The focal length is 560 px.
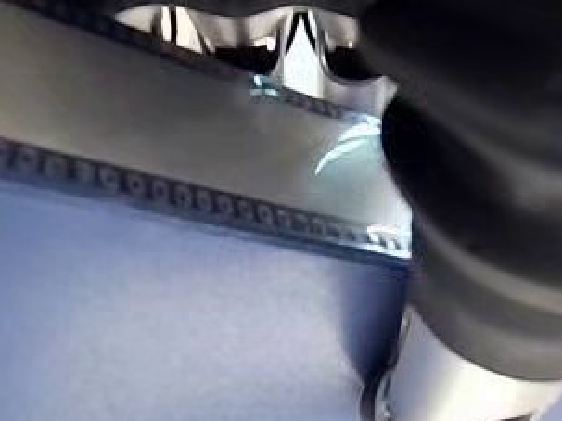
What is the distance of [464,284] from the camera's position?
67 mm

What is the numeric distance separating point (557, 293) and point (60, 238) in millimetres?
63

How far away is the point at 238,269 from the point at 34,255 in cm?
2.7

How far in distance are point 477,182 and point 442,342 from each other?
0.027 meters

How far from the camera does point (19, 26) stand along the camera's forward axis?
3.82 inches

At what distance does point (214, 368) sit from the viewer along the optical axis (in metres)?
0.094

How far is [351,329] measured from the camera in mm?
95

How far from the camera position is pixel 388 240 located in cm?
9.2

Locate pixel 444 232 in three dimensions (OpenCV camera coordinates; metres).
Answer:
(0.019, 0.003, 0.064)

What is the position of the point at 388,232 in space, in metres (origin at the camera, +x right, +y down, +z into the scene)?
(0.018, 0.004, 0.093)

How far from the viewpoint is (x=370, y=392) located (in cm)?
10.5

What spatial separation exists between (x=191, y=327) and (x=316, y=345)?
22mm

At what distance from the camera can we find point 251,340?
0.092 m

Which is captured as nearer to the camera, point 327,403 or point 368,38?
point 368,38

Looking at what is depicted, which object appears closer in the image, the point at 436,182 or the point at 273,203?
the point at 436,182

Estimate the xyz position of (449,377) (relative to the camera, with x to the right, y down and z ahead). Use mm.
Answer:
(25, 25, 79)

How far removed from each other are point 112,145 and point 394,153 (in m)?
0.041

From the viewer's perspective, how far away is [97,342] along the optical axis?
8.6cm

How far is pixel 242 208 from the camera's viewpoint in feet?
0.278

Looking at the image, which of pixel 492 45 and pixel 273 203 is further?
pixel 273 203

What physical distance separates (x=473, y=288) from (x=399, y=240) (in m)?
0.027
